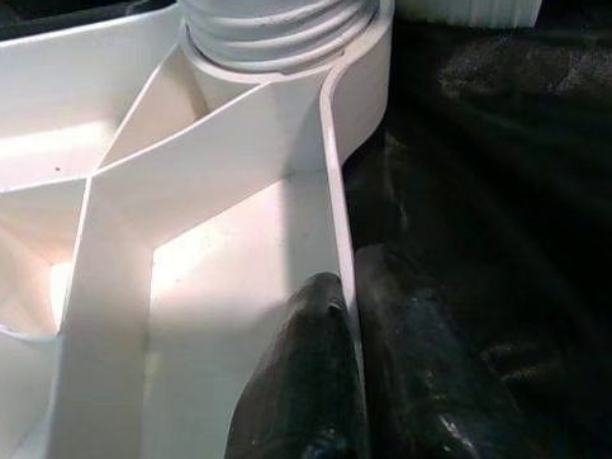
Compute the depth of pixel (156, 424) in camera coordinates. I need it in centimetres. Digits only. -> 12.2
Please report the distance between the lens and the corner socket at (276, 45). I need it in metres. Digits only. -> 0.121
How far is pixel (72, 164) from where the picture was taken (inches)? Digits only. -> 7.3
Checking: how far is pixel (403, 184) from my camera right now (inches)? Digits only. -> 5.7
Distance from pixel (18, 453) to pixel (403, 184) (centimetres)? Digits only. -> 11.9
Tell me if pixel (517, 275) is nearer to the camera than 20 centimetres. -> Yes
